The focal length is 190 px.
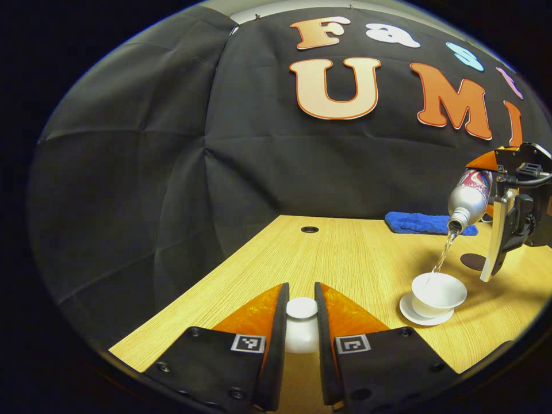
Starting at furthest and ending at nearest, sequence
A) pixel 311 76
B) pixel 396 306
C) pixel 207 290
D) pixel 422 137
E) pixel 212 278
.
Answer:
pixel 311 76 → pixel 422 137 → pixel 212 278 → pixel 207 290 → pixel 396 306

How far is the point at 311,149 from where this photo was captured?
22.23 inches

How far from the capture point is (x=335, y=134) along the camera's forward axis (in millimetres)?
520

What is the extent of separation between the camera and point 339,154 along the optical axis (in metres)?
0.538

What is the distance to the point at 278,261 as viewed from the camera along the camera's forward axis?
35.3cm

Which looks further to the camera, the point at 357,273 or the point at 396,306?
the point at 357,273

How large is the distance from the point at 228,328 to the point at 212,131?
26.22 inches

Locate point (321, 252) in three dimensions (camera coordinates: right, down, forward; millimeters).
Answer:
(103, 118, 395)

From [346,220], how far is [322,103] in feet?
1.541

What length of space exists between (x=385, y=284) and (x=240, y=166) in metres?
0.582

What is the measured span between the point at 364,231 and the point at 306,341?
1.616 ft

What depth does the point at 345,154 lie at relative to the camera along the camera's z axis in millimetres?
530

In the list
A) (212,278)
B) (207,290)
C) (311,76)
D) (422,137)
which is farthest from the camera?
(311,76)

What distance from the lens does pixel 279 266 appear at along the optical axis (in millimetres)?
333

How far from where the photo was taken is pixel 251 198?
662mm

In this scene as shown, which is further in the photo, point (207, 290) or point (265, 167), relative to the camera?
point (265, 167)

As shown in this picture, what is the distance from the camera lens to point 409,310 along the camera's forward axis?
5.93 inches

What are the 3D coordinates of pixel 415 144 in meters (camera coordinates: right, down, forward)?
(0.432, -0.231, 0.420)

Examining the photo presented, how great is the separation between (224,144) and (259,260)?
0.470 m

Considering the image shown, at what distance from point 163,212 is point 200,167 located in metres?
0.223

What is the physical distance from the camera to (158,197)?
43.1cm

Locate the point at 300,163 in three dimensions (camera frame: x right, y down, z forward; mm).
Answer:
(80, -166, 593)

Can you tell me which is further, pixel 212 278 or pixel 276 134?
pixel 276 134
